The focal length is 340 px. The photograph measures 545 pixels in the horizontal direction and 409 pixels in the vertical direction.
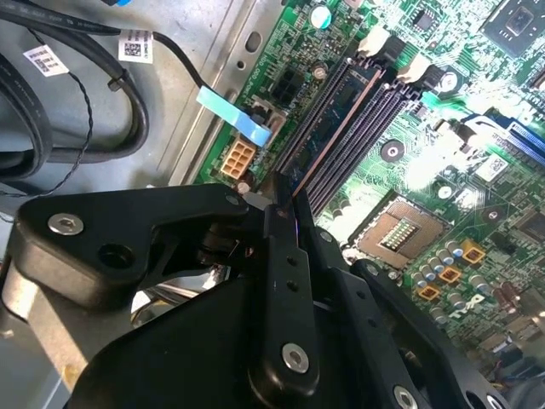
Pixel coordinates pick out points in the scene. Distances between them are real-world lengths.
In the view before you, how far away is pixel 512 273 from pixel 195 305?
22.1cm

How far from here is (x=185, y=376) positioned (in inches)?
2.28

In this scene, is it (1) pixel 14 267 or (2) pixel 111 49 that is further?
(2) pixel 111 49

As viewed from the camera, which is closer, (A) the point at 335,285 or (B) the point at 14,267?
(B) the point at 14,267

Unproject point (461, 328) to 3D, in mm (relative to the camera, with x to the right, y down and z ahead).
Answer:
(137, 90, 241)

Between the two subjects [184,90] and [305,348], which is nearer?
[305,348]

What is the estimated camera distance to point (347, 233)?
0.197 metres

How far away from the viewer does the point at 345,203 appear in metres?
0.187

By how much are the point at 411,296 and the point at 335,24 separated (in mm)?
173

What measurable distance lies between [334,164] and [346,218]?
3.8cm

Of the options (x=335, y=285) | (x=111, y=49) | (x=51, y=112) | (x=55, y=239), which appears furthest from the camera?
(x=51, y=112)

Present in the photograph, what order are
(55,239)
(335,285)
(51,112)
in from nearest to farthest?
(55,239), (335,285), (51,112)

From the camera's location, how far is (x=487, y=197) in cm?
18.4

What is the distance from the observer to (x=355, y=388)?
6.7 centimetres

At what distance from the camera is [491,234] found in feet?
0.646

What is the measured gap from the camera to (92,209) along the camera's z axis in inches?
3.01

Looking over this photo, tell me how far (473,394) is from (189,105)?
162mm

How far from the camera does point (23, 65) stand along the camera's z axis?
16.2cm

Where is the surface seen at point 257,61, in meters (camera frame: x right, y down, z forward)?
(-0.006, -0.063, 0.150)

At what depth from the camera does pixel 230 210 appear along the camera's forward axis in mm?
107

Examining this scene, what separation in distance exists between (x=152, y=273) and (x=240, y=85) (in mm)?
105

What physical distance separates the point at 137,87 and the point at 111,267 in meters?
0.130

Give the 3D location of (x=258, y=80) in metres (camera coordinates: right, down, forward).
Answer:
(-0.006, -0.056, 0.153)
